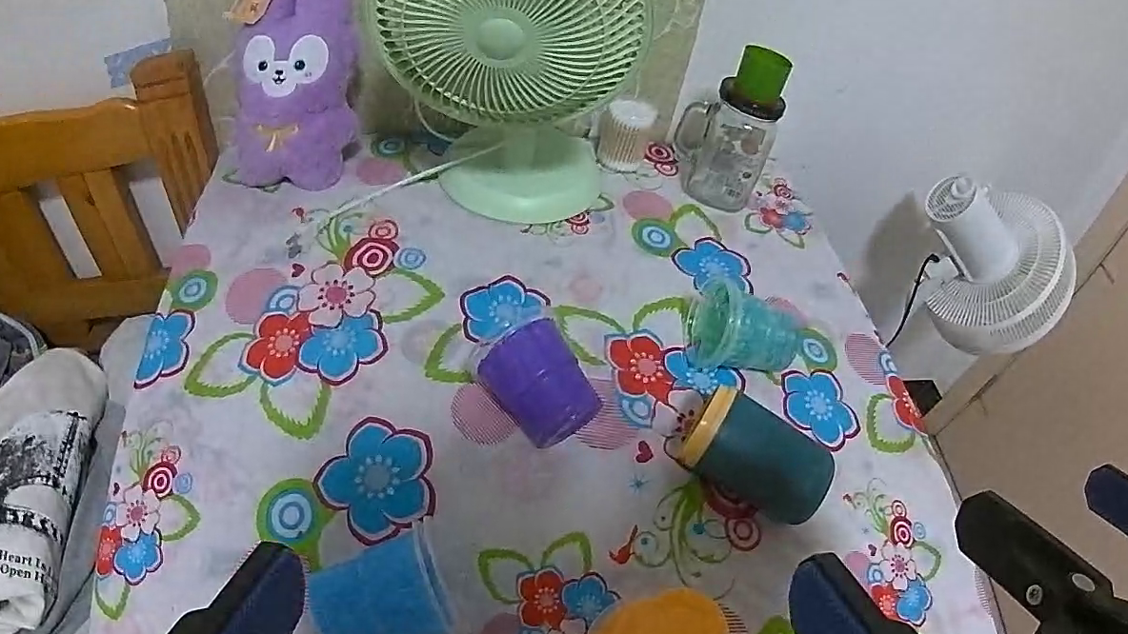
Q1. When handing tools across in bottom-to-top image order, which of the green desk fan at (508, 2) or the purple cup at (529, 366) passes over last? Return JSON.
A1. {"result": "the green desk fan"}

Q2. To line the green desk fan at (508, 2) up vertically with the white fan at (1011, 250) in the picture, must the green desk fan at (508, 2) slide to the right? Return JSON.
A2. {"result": "yes"}

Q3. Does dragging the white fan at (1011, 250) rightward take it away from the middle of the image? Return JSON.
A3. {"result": "yes"}

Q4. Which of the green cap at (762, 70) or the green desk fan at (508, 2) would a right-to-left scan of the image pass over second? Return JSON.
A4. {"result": "the green desk fan"}

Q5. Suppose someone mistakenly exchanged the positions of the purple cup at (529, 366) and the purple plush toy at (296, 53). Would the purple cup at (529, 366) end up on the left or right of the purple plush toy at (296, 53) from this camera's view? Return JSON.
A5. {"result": "left"}

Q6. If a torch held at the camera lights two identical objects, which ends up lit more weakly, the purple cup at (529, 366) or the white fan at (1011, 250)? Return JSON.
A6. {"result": "the white fan"}

